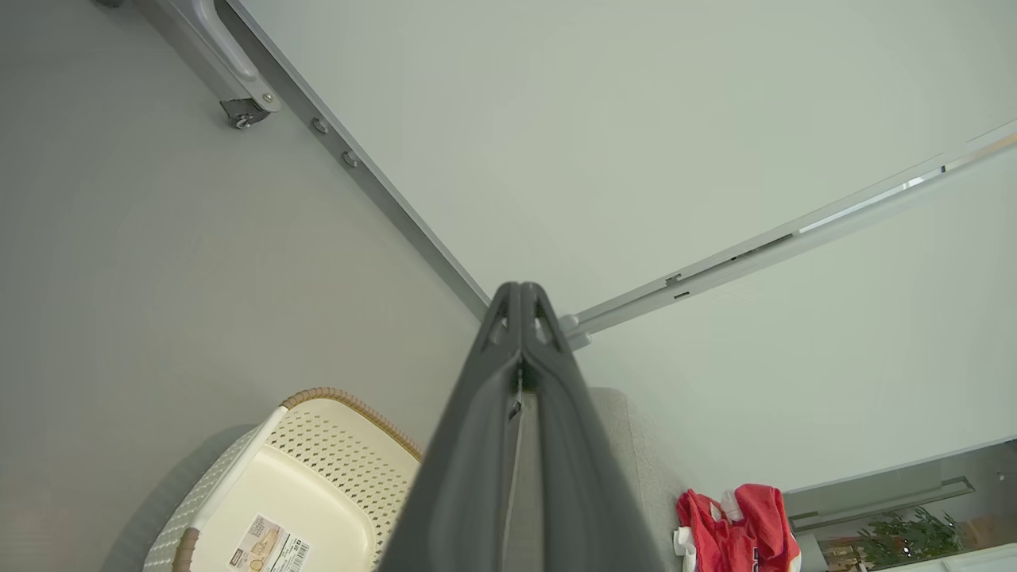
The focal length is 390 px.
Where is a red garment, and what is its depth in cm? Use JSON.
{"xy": [750, 545], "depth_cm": 53.6}
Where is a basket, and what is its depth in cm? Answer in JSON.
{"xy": [291, 505], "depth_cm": 46.6}
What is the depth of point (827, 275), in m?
0.815
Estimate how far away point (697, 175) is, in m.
0.736
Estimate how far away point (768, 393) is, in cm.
102.3
